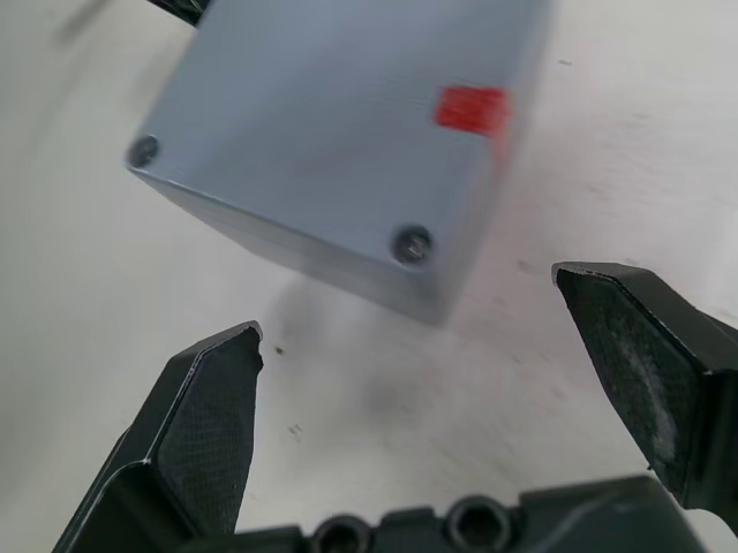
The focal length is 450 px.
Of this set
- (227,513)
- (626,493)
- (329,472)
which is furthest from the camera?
(329,472)

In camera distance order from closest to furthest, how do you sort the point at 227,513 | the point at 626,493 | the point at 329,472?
the point at 626,493 → the point at 227,513 → the point at 329,472

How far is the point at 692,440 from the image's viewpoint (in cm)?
6.4

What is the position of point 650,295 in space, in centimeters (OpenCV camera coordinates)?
(4.6, 0.3, 7.4)

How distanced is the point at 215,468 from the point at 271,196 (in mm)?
48

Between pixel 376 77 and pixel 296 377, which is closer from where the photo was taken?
pixel 376 77

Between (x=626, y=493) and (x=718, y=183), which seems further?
(x=718, y=183)

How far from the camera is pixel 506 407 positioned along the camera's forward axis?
11.2cm

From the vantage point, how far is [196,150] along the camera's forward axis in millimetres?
90

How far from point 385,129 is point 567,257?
0.064 meters

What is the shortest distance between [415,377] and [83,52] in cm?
17.0

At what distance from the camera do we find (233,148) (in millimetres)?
88

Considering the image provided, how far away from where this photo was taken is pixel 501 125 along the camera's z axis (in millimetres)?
82

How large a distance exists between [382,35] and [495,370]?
0.082 m

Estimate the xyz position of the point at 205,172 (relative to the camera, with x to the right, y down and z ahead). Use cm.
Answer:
(-3.2, -2.0, 8.7)

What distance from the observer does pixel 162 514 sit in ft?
0.207

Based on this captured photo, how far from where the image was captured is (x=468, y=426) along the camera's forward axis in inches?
4.42

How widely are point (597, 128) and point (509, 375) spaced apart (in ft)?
0.246

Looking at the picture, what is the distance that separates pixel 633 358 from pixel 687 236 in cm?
6.2

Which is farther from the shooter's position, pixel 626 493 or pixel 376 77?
pixel 376 77

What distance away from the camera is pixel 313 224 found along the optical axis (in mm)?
81

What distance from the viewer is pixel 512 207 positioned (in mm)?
124

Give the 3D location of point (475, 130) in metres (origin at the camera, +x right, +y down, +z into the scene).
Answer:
(0.019, -0.026, 0.081)
